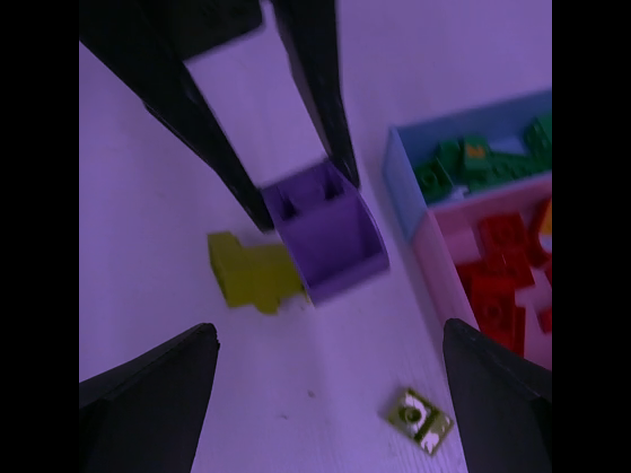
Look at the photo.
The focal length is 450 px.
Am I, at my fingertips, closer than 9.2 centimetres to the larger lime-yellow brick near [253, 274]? No
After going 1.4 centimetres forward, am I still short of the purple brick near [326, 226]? Yes
